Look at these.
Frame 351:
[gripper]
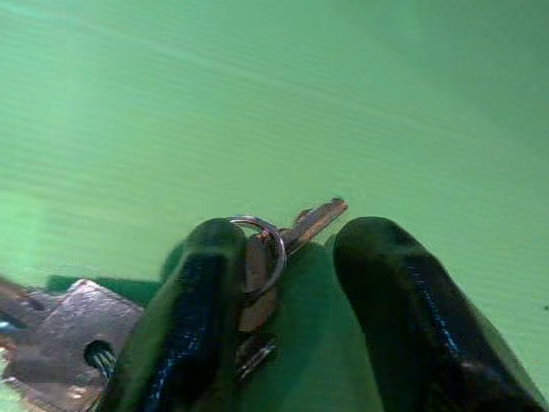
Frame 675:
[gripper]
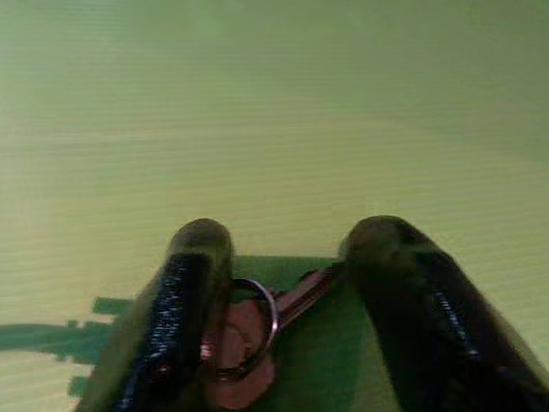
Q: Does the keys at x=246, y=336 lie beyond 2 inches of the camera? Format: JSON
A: {"value": true}
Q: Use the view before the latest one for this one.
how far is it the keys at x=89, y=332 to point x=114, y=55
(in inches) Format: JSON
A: {"value_in": 3.5}
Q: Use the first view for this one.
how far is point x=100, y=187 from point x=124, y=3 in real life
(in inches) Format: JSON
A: {"value_in": 2.8}
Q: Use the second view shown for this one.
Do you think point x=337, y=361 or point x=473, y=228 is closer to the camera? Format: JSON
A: {"value": "point x=337, y=361"}
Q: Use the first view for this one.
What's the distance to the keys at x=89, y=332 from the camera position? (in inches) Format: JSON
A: {"value_in": 3.5}
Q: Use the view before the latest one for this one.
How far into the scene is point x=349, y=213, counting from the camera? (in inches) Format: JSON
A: {"value_in": 5.1}
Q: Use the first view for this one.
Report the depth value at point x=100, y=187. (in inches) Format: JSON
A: {"value_in": 4.4}
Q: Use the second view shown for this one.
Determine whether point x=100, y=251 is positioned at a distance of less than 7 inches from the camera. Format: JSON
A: {"value": true}
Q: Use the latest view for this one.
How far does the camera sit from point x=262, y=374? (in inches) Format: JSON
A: {"value_in": 3.6}
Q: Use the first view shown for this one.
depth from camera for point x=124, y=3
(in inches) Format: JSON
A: {"value_in": 5.6}
